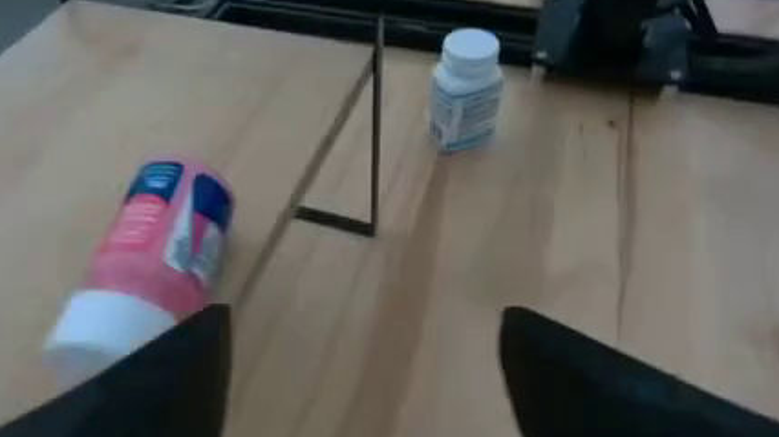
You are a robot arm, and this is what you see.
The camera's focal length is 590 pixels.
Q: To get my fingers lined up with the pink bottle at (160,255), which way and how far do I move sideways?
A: With respect to the gripper tips, the lateral displacement of the pink bottle at (160,255) is 2.4 inches to the left.
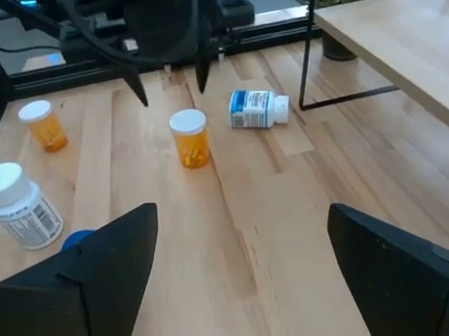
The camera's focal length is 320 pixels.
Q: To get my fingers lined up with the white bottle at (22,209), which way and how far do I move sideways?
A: With respect to the gripper tips, the lateral displacement of the white bottle at (22,209) is 8.0 inches to the left.
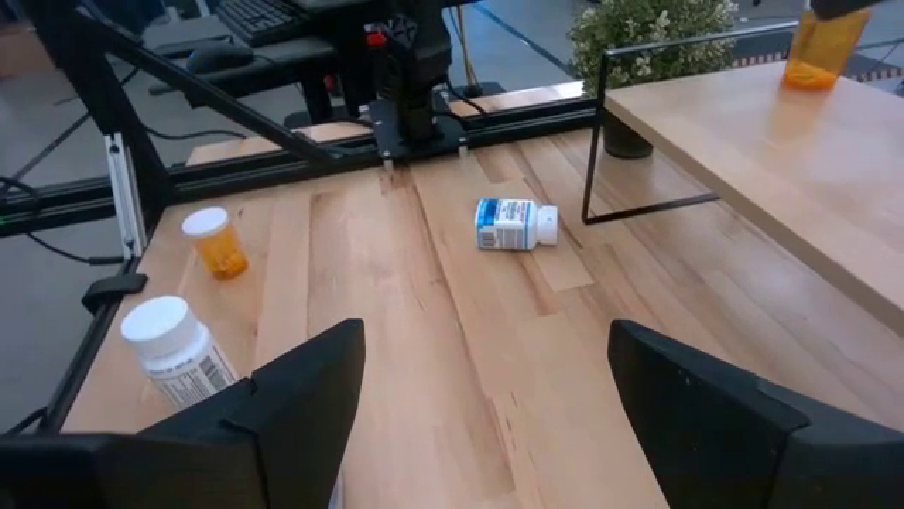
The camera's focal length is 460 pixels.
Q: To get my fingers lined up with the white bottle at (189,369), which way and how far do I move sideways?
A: With respect to the gripper tips, the lateral displacement of the white bottle at (189,369) is 7.7 inches to the left.
